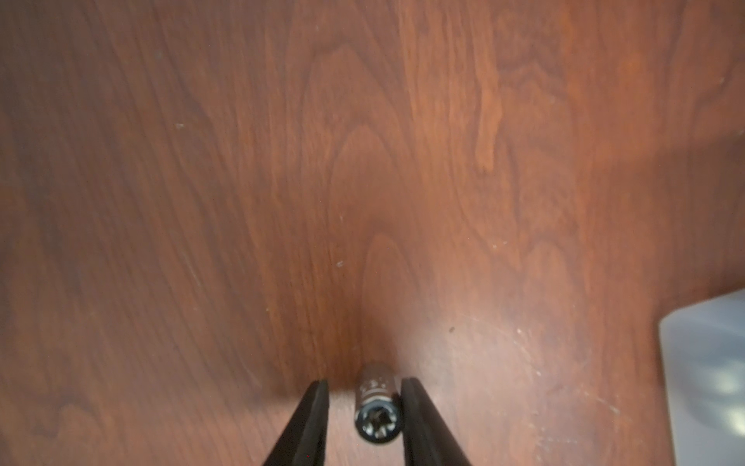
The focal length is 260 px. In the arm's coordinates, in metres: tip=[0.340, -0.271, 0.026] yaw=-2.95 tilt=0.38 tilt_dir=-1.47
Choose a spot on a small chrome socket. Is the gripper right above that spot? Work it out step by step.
Small chrome socket: pixel (379, 415)
Going straight down, the gripper lands at: (367, 387)
Error right in the picture ≈ 0.004 m
Error up in the picture ≈ -0.003 m
Picture right, in the arm's axes = (cos(yaw), sin(yaw)) = (cos(-2.95), sin(-2.95)) = (-0.982, -0.190)
Picture up, in the arm's axes = (-sin(yaw), cos(yaw)) = (0.190, -0.982)
Move = error right · picture right + error up · picture up = 0.004 · (-0.982, -0.190) + (-0.003) · (0.190, -0.982) = (-0.004, 0.002) m
New position = tip + move = (0.340, -0.271) + (-0.004, 0.002) = (0.336, -0.269) m
Length of the move = √((-0.004)² + 0.002²) = 0.004 m
Lined up (within 0.02 m)? 0.004 < 0.02, so yes
